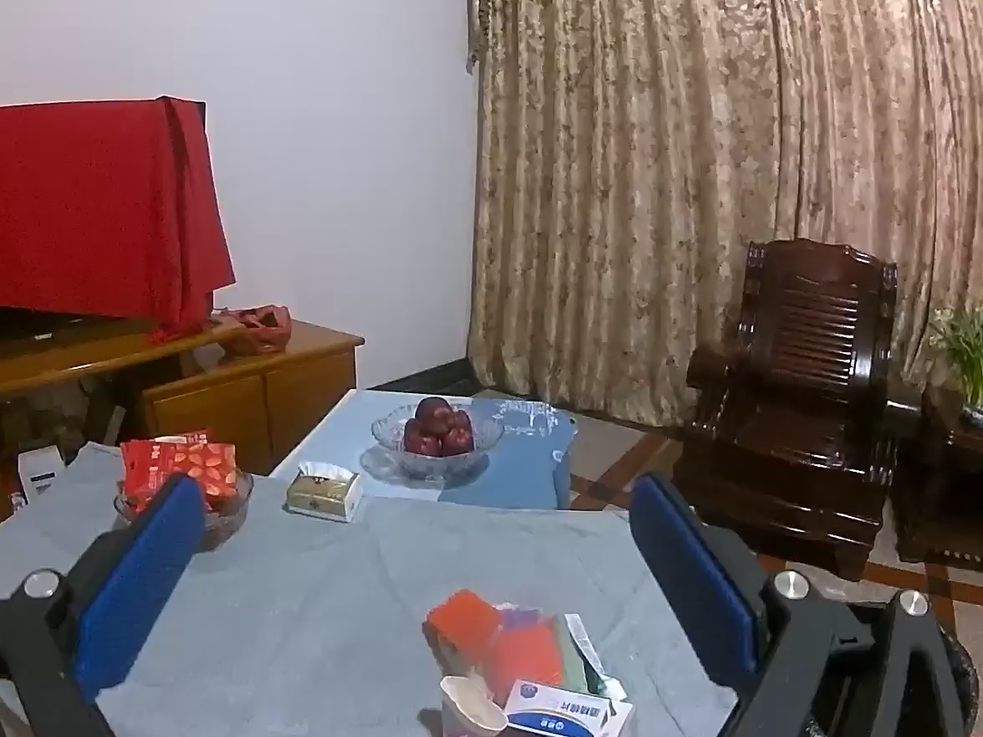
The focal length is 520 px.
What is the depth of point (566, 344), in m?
2.695
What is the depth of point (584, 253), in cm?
255.7
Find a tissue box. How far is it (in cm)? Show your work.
Pixel: (324, 489)
Endpoints: (290, 483), (358, 498)
Span in the image = √((358 - 290)² + (498 - 483)²) = 70 px
Actual span ≈ 12.6 cm
Depth = focal length · actual span / span in the image = 520 · 12.6 / 70 = 93.6 cm
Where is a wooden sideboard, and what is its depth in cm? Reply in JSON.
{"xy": [222, 395], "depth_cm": 148.8}
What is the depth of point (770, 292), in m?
1.769
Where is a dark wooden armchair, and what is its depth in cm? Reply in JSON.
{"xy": [798, 422], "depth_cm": 152.6}
